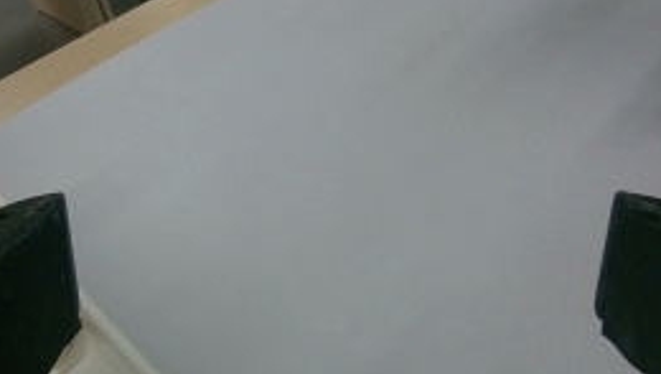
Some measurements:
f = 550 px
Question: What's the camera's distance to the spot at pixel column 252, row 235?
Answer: Roughly 270 millimetres.

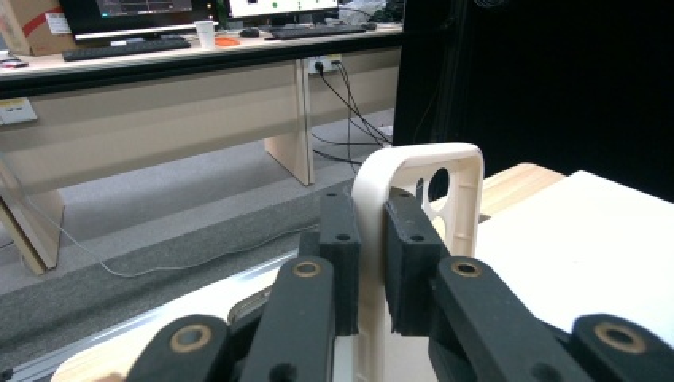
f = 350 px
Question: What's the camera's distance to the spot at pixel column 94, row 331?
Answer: Roughly 1143 millimetres.

